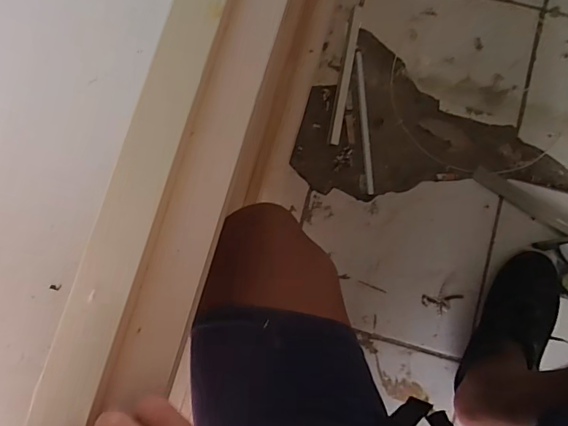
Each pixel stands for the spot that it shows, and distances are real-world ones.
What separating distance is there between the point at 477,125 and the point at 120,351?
0.658m

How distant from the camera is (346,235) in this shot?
2.299ft

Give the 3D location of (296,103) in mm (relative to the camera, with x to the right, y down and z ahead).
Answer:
(21, -179, 705)

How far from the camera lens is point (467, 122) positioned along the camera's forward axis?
0.733 meters

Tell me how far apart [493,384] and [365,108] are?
1.502ft

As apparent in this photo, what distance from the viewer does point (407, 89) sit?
745mm

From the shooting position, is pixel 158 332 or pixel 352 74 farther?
pixel 352 74

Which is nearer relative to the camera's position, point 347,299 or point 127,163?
point 127,163

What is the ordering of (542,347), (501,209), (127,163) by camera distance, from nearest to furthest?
(127,163) < (542,347) < (501,209)

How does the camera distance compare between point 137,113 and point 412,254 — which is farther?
point 412,254

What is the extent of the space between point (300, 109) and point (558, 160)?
1.425 ft

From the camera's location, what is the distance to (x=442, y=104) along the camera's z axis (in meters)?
0.737

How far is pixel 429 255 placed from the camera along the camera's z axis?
689mm

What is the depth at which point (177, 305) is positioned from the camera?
315mm

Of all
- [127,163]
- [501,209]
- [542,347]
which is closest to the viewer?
[127,163]

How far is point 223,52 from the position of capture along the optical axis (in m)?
0.339

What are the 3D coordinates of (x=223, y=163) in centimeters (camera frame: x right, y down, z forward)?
(-4.7, -3.8, 33.1)

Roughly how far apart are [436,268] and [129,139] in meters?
0.531

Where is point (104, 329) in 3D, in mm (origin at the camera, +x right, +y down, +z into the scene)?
(-123, 80, 298)

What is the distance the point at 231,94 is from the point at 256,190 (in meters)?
0.316

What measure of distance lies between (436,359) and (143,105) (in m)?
0.576

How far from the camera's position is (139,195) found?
0.307m

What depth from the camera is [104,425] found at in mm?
272
